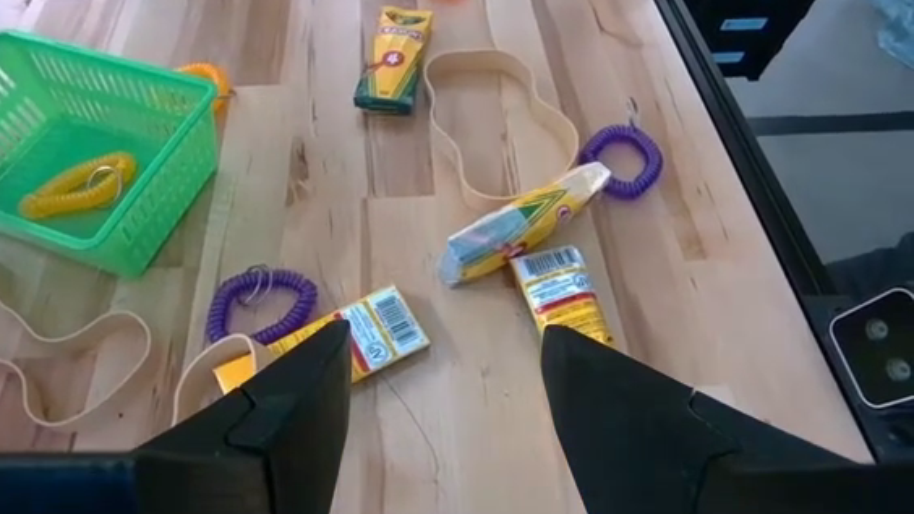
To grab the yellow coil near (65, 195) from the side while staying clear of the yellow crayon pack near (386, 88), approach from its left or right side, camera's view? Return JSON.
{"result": "left"}
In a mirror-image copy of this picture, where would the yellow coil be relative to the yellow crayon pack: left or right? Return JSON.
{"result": "right"}
